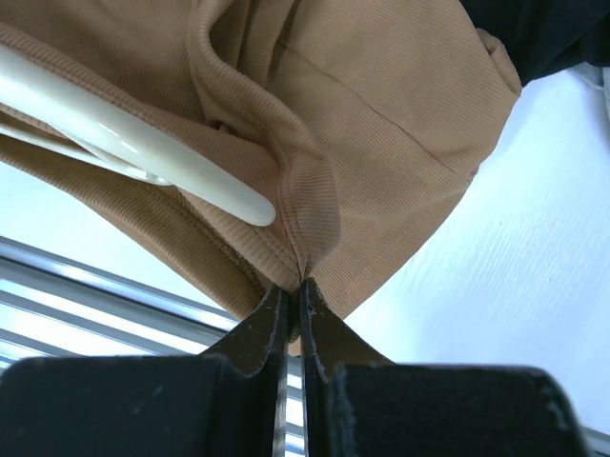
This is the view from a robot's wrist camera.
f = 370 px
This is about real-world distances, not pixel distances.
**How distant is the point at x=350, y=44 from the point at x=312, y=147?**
0.078 m

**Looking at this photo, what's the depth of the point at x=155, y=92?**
0.173 m

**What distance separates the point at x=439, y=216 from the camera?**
0.223 m

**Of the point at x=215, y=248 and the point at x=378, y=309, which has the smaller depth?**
The point at x=215, y=248

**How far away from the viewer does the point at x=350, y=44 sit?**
0.188 m

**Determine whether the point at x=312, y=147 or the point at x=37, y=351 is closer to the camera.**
The point at x=312, y=147

